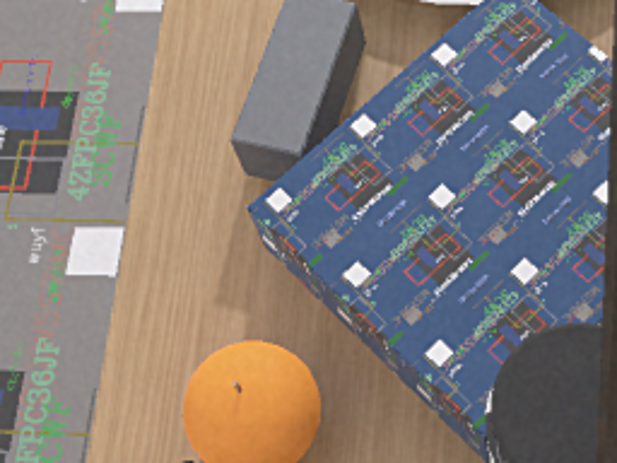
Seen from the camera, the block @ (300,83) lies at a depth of 760 millimetres.
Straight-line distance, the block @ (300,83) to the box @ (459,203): 108 millimetres.
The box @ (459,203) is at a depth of 710 millimetres.
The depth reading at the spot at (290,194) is 726 millimetres.
